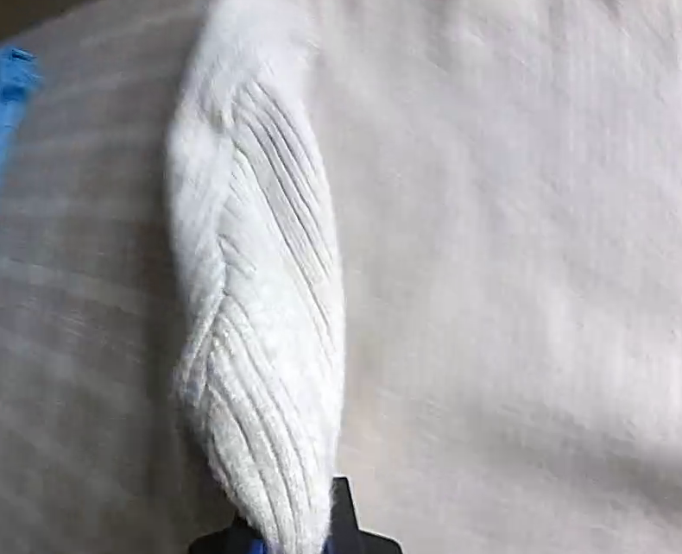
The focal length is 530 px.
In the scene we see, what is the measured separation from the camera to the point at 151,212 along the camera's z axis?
23.1 cm

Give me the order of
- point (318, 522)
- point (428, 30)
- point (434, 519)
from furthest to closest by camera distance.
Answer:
point (428, 30) > point (434, 519) > point (318, 522)

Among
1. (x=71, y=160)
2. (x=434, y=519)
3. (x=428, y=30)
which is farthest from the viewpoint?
(x=71, y=160)

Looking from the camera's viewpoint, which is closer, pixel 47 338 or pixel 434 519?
pixel 434 519

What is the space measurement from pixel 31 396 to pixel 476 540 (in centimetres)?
23.0

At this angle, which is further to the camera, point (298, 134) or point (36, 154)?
point (36, 154)

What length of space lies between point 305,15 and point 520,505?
7.76 inches

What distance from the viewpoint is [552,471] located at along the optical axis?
123mm

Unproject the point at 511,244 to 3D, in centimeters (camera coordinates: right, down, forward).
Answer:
(4.9, -1.0, 14.8)

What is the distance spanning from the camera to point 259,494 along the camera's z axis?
0.093m

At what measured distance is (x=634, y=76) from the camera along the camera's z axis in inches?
5.93

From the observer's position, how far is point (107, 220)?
0.246 meters

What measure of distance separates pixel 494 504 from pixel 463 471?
1.2 cm

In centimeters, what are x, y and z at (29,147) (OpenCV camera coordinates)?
(-20.5, -9.5, 30.8)

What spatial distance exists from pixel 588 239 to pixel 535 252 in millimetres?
16

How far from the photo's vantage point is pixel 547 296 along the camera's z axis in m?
0.139

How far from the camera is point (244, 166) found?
0.467 feet

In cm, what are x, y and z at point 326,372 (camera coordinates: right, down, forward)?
(-0.3, 2.1, 11.6)

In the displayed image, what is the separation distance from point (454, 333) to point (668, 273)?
6.6 centimetres

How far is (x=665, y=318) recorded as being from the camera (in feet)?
0.419

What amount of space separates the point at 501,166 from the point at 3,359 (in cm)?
27.5

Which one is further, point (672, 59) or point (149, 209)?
point (149, 209)

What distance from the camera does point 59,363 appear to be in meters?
0.235
